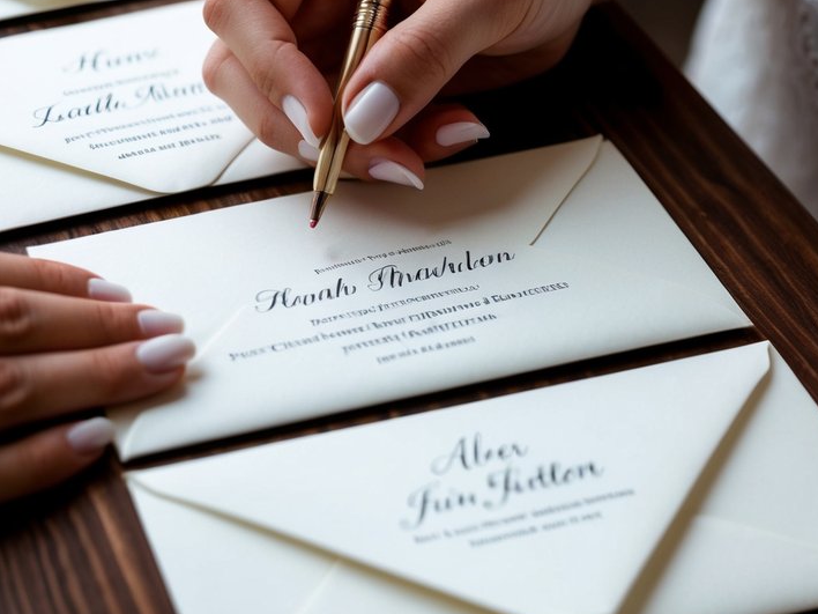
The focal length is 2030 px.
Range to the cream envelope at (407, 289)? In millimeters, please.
Estimated at 502 mm.

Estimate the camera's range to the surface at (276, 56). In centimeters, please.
Roughly 52.2 cm from the viewpoint.

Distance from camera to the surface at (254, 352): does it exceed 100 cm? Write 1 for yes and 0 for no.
0

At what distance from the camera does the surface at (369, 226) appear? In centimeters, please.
52.0 cm.

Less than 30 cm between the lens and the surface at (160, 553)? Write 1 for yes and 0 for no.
0

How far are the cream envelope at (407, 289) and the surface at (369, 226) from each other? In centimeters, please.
Roughly 2.6 cm in a straight line.

